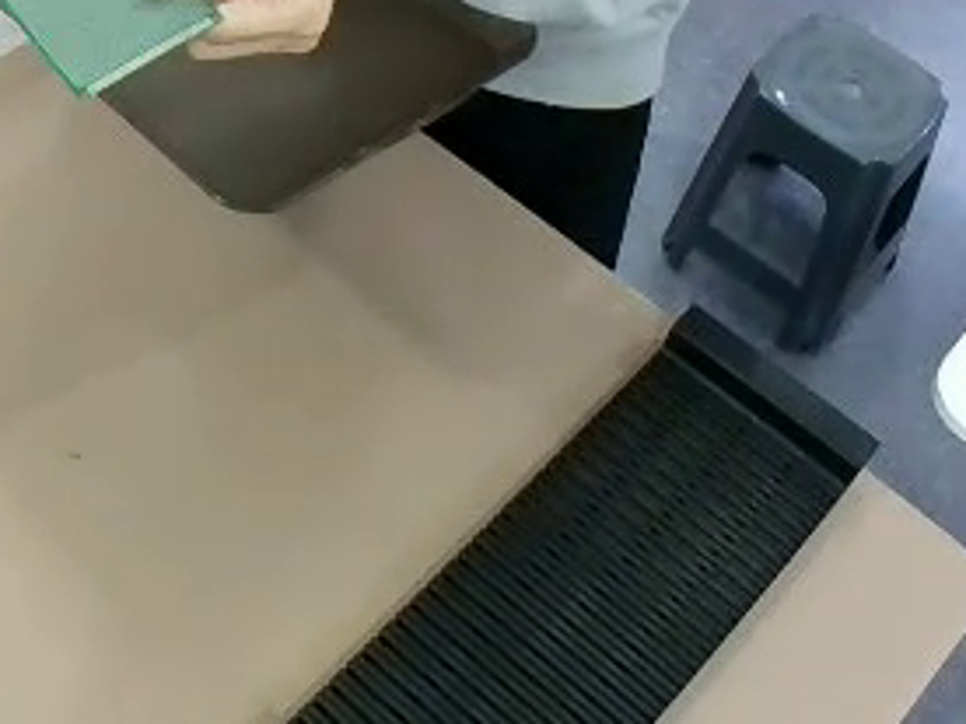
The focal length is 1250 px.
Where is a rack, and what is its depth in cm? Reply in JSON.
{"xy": [558, 624], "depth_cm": 83.8}
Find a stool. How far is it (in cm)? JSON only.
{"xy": [810, 152], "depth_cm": 174.3}
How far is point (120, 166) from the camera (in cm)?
104.2
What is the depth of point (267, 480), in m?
0.906
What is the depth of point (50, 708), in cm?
82.1
